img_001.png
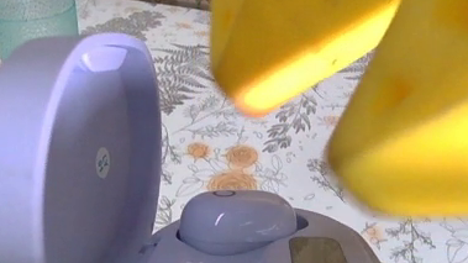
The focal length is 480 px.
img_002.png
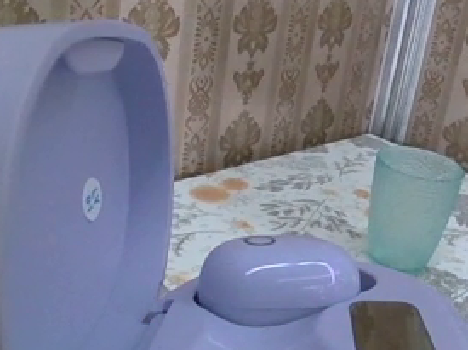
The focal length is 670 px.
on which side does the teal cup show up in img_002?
right
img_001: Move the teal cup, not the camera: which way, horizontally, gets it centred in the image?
right
